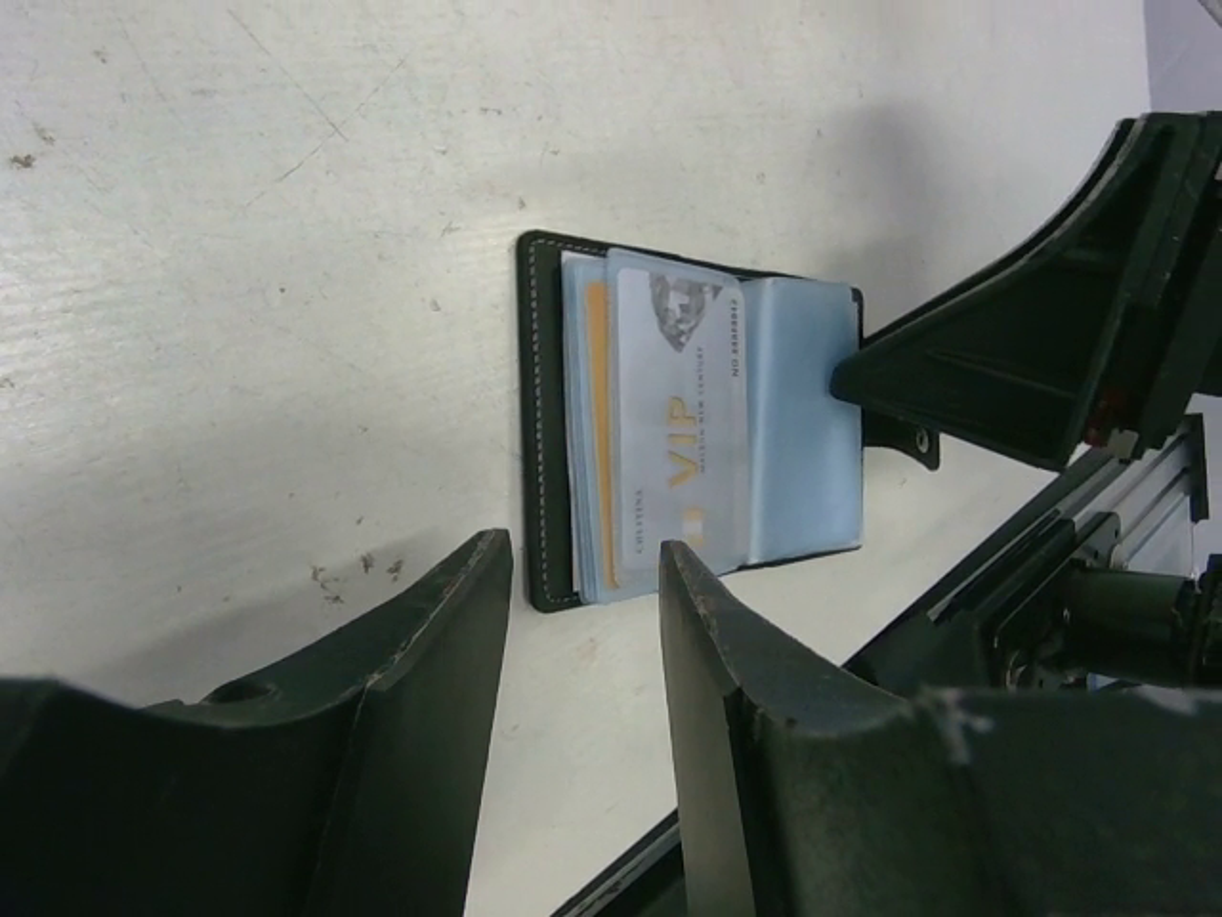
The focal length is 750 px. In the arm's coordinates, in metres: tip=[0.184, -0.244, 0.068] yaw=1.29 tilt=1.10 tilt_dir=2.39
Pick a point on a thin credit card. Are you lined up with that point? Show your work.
Thin credit card: at (680, 457)
Going straight down, the gripper lands at: (448, 538)
Error right in the image ≈ 0.069 m
Error up in the image ≈ 0.022 m
Image right, in the arm's axes = (cos(yaw), sin(yaw)) = (cos(1.29), sin(1.29)) = (0.277, 0.961)
Image up, in the arm's axes = (-sin(yaw), cos(yaw)) = (-0.961, 0.277)
Move = error right × image right + error up × image up = 0.069 × (0.277, 0.961) + 0.022 × (-0.961, 0.277) = (-0.002, 0.072) m
Target = tip + move = (0.184, -0.244) + (-0.002, 0.072) = (0.182, -0.172) m
Length of the move = √((-0.002)² + 0.072²) = 0.072 m
Lined up (within 0.02 m)? 0.072 ≥ 0.02, so no
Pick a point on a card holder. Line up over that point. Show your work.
Card holder: at (541, 249)
Going straight down, the gripper lands at: (448, 538)
Error right in the image ≈ 0.023 m
Error up in the image ≈ 0.078 m
Image right, in the arm's axes = (cos(yaw), sin(yaw)) = (cos(1.29), sin(1.29)) = (0.277, 0.961)
Image up, in the arm's axes = (-sin(yaw), cos(yaw)) = (-0.961, 0.277)
Move = error right × image right + error up × image up = 0.023 × (0.277, 0.961) + 0.078 × (-0.961, 0.277) = (-0.069, 0.044) m
Target = tip + move = (0.184, -0.244) + (-0.069, 0.044) = (0.115, -0.200) m
Length of the move = √((-0.069)² + 0.044²) = 0.082 m
Lined up to begin with (within 0.02 m)? 0.082 ≥ 0.02, so no
